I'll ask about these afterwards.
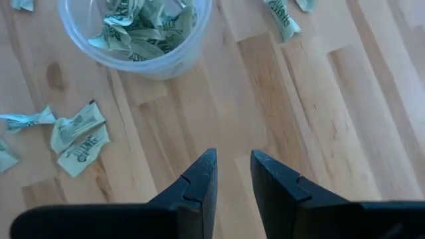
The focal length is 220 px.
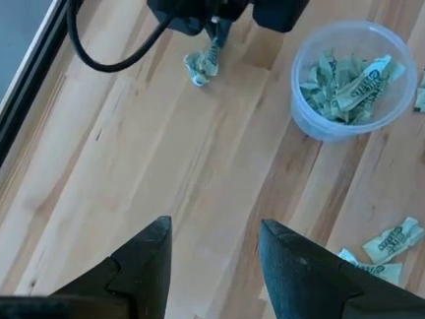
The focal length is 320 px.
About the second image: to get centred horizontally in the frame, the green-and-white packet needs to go left.
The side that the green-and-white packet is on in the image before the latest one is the left.
